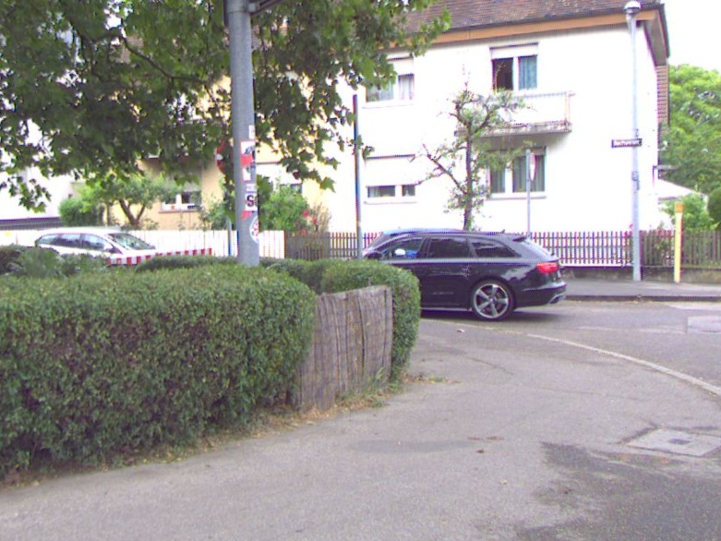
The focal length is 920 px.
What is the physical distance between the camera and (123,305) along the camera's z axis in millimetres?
4774

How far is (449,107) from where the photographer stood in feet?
91.9

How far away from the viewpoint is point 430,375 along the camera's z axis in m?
8.93

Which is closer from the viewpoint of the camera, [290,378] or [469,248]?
[290,378]

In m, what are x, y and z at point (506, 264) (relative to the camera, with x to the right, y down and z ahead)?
(2.31, -0.11, 15.93)

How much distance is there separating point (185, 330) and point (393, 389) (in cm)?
317

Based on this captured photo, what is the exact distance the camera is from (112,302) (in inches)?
187

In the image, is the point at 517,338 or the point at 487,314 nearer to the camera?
the point at 517,338

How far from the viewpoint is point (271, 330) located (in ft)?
19.6

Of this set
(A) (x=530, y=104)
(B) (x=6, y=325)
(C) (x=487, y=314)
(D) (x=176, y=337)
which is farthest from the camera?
(A) (x=530, y=104)

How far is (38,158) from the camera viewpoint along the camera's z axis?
12176mm

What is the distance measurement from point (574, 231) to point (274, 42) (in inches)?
750

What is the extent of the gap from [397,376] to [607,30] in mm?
20654

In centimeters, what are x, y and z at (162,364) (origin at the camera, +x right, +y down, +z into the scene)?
(-113, 52, 513)

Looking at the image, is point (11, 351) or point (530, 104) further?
point (530, 104)

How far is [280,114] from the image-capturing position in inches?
368

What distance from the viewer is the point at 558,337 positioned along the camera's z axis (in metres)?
12.5

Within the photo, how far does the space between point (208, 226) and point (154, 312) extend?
21.8m

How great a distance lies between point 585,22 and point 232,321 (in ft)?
76.4

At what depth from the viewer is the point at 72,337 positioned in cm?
458

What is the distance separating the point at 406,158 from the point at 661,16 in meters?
7.67

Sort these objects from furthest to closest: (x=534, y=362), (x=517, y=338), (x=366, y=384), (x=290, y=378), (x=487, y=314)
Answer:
(x=487, y=314) → (x=517, y=338) → (x=534, y=362) → (x=366, y=384) → (x=290, y=378)

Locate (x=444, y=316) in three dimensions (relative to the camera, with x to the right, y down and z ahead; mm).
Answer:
(1359, 740, 16269)
